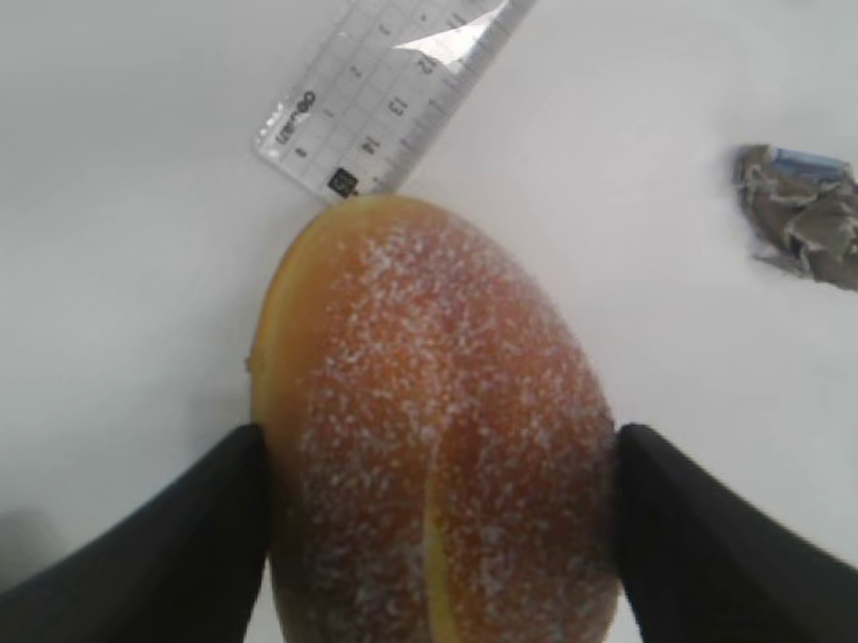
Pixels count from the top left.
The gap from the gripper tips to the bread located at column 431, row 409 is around 29 mm.
